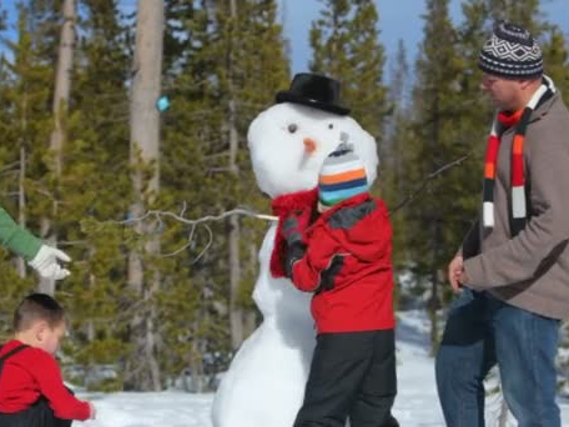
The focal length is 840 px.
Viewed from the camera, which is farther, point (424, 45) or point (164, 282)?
point (424, 45)

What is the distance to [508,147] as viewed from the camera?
3.02 m

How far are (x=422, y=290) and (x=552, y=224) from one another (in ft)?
82.5

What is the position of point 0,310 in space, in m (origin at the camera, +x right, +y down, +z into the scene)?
(-3.89, 1.32, 11.56)

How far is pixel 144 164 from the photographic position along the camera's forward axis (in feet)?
36.0

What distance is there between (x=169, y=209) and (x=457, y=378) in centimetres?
882

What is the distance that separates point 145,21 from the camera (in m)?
11.3

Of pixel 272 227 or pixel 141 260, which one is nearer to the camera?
pixel 272 227

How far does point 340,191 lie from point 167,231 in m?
7.79

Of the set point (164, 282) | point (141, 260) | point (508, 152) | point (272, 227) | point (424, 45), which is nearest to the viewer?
point (508, 152)

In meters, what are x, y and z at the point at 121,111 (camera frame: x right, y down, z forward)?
(-2.87, -1.79, 14.88)

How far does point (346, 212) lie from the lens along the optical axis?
326 centimetres

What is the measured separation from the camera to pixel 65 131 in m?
12.1

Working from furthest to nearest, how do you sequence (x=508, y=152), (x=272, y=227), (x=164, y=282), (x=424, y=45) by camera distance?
1. (x=424, y=45)
2. (x=164, y=282)
3. (x=272, y=227)
4. (x=508, y=152)

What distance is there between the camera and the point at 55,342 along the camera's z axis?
11.5 feet

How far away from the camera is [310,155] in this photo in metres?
3.74

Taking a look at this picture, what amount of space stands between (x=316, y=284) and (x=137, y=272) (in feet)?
29.7

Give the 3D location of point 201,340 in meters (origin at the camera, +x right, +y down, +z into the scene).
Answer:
(-1.83, 2.79, 18.61)

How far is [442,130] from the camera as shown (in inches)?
987

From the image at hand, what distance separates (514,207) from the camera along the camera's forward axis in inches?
116

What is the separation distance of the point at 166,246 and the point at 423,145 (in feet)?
50.3

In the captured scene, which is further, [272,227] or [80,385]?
[80,385]

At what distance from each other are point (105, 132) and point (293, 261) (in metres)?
16.6
